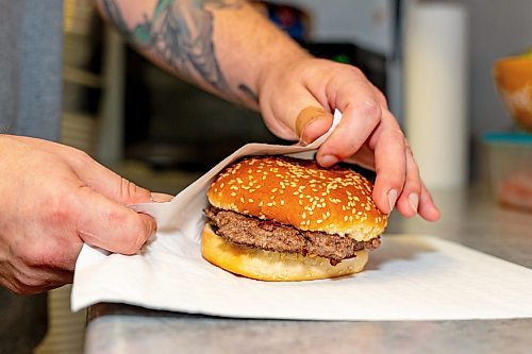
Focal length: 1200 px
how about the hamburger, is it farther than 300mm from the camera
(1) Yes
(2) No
1
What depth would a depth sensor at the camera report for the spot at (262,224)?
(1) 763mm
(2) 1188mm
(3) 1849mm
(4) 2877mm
1
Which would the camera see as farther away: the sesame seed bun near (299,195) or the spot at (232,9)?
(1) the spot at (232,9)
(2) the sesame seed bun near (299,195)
1
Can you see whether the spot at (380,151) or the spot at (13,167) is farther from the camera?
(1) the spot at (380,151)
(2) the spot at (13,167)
1
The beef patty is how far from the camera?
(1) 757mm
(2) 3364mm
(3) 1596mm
1
